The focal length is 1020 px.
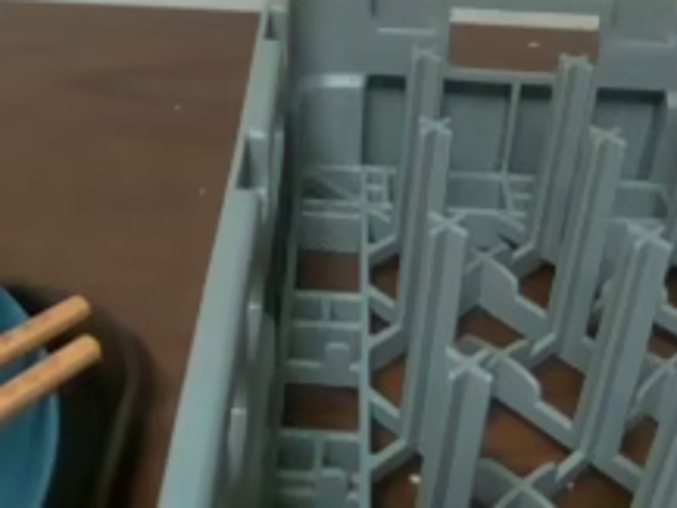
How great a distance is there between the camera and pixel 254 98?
302 mm

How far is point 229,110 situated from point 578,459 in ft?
0.876

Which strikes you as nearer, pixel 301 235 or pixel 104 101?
pixel 301 235

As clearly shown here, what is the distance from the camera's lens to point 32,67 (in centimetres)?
52.9

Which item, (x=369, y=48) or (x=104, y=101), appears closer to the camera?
(x=369, y=48)

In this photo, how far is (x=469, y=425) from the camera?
0.232m

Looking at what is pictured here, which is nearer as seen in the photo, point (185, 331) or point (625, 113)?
point (185, 331)

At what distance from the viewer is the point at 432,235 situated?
0.270 m

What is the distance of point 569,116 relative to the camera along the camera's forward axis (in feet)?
1.268

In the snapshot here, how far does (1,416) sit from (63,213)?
18.0 cm

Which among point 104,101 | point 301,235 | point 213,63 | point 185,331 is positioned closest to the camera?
point 185,331

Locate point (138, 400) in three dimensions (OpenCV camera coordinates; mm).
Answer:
(-66, 48, 338)

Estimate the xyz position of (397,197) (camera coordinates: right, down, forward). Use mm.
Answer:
(24, -24, 416)

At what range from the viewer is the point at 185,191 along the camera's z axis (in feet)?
1.450

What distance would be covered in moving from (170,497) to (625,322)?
15.8 centimetres

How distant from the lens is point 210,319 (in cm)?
21.6

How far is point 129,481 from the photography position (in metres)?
0.308

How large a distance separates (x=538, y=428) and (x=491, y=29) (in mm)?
330

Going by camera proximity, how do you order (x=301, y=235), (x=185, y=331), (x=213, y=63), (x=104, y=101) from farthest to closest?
(x=213, y=63) → (x=104, y=101) → (x=301, y=235) → (x=185, y=331)

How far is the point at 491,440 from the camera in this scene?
329 millimetres

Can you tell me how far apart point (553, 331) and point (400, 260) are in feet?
0.219

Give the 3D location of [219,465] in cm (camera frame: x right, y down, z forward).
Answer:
(-2.2, 3.8, 18.8)

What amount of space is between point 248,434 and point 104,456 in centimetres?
9.9
